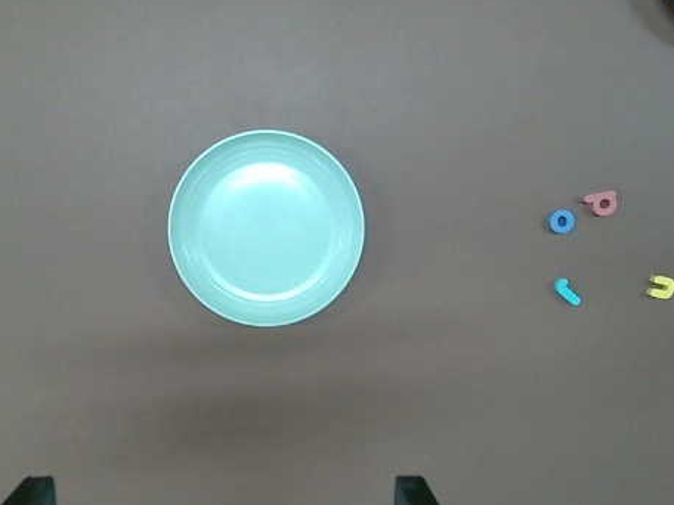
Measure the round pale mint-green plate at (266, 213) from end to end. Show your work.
True span ≈ 19.7 cm
Edges: (266, 130), (266, 325)
Apparent span = 325 - 130 = 195 px
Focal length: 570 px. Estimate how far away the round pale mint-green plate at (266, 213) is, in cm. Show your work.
Depth = focal length * true span / apparent span = 570 * 19.7 / 195 = 57.6 cm
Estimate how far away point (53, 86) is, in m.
0.581
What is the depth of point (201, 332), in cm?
61.6
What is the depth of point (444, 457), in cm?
63.4
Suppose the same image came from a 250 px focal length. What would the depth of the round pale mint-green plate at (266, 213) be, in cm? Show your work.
Depth = focal length * true span / apparent span = 250 * 19.7 / 195 = 25.3 cm
